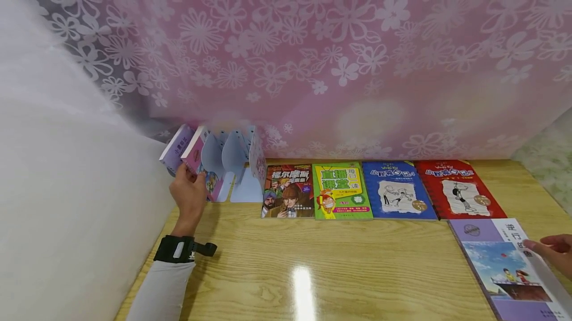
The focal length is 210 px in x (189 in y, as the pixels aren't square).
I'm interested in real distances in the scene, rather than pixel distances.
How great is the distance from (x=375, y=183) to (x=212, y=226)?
0.474 m

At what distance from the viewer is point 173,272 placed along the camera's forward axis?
16.10 inches

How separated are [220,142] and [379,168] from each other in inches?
19.24

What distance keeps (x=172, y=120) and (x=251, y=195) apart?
12.54 inches

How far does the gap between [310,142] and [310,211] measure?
0.693ft

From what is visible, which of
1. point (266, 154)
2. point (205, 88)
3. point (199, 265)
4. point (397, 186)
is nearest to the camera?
point (205, 88)

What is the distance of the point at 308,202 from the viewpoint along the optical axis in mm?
595

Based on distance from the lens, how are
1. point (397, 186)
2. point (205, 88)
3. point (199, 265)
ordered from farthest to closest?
1. point (397, 186)
2. point (199, 265)
3. point (205, 88)

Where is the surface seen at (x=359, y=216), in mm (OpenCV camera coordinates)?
(199, 157, 550)

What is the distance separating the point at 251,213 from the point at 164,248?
8.89 inches

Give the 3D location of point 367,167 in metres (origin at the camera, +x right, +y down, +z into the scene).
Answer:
(0.261, 0.022, 0.659)

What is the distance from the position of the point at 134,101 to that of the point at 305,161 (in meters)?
0.487

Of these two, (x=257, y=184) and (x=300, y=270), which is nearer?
(x=300, y=270)

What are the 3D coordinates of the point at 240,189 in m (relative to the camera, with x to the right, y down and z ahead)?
(-0.127, 0.097, 0.660)

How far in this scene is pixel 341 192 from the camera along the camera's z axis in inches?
23.81

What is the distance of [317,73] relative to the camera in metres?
0.452

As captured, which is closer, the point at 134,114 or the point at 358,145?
the point at 134,114

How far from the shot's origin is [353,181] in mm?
625

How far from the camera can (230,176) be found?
2.255 feet

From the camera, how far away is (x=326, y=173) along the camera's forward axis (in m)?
0.662

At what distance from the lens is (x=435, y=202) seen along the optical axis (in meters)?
0.552

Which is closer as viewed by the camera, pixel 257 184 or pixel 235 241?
pixel 235 241

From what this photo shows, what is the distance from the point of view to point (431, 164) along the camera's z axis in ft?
2.092
